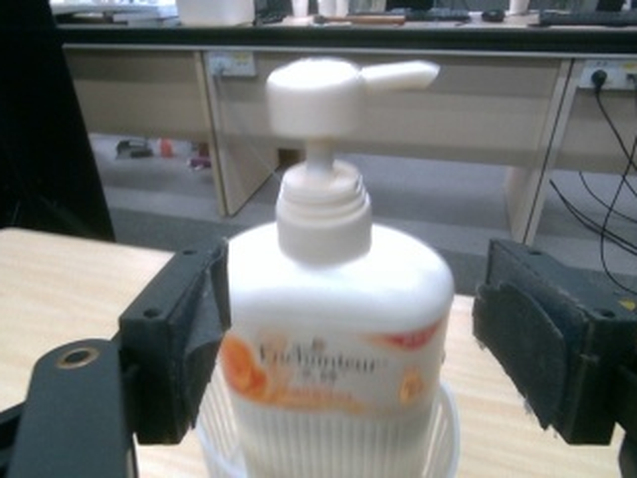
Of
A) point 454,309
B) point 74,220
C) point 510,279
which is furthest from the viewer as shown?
point 74,220

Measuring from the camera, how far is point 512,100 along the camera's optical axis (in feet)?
4.482

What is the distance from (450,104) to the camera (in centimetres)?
141.7

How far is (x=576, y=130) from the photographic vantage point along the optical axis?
1.353 meters

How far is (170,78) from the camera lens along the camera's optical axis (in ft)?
5.260

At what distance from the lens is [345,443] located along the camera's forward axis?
0.588 ft

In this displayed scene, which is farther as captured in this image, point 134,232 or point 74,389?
point 134,232

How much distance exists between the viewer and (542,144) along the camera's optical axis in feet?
4.624

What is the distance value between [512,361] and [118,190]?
228.6cm

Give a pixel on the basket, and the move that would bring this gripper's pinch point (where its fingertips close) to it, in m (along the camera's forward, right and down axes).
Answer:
(323,443), offset (0.068, -0.006, 0.079)

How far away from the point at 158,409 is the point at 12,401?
0.355 meters

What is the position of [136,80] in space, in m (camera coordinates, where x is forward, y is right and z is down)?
(1.643, -0.696, -0.605)

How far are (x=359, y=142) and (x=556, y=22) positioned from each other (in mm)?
713

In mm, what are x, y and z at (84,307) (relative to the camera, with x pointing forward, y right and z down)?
(427, -233, 68)

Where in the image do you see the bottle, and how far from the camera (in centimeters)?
(339,299), 15.3 centimeters

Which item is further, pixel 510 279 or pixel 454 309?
pixel 454 309

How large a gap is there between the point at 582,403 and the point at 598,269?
67.75 inches

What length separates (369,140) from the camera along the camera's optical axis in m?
1.557

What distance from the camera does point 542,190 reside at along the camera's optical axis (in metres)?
1.500
